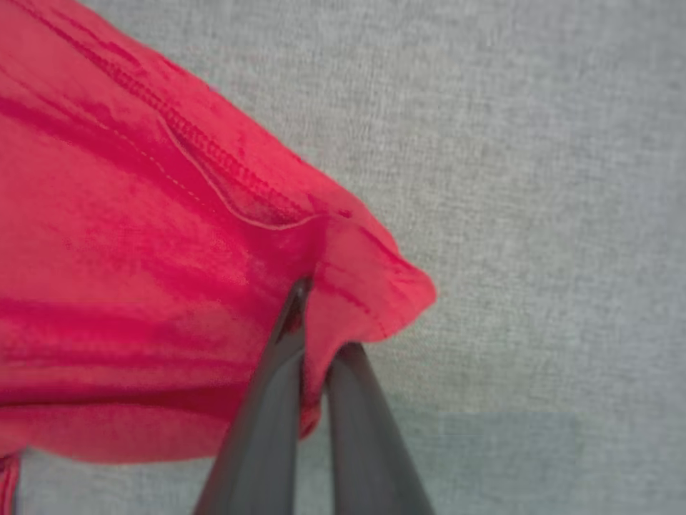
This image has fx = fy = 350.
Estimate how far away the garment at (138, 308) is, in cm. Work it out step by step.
Physical size ≈ 12.6 cm
Endpoints: (138, 44), (138, 460)
Size in pixels = 460 - 44 = 416 px
Depth = focal length × physical size / size in pixels = 350 × 12.6 / 416 = 10.6 cm
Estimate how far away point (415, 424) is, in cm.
10.5
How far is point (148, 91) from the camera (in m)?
0.101
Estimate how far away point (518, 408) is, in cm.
10.6
